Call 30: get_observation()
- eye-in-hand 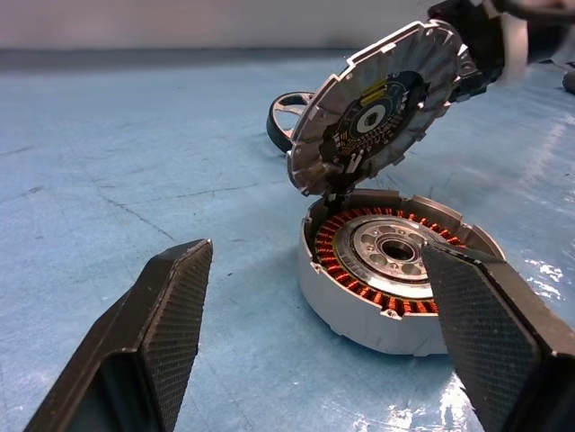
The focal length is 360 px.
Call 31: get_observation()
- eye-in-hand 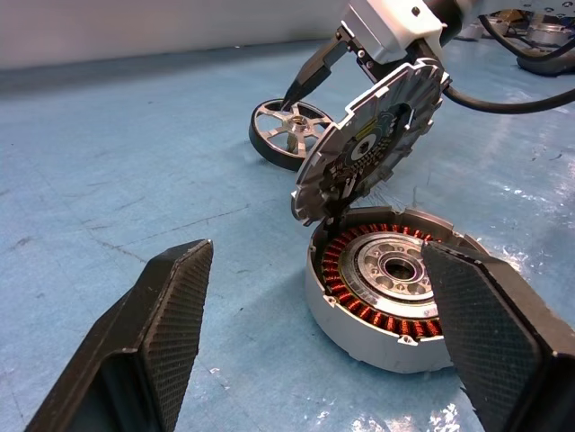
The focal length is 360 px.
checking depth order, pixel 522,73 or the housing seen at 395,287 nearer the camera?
Out of pixel 522,73 and the housing seen at 395,287, closest to the camera is the housing seen at 395,287.
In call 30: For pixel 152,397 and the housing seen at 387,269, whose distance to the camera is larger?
In terms of distance to the camera, between pixel 152,397 and the housing seen at 387,269 the larger belongs to the housing seen at 387,269.
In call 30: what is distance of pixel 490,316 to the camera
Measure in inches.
Pixel 490,316 sits 2.8 inches from the camera.
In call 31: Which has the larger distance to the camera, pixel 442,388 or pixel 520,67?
Comparing pixel 442,388 with pixel 520,67, the object at greater depth is pixel 520,67.
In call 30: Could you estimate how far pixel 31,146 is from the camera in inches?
The depth at pixel 31,146 is 11.6 inches.
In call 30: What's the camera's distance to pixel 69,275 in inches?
From where the picture was taken, pixel 69,275 is about 7.2 inches away.
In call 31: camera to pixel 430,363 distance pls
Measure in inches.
Along the camera's viewing axis, pixel 430,363 is 6.1 inches out.
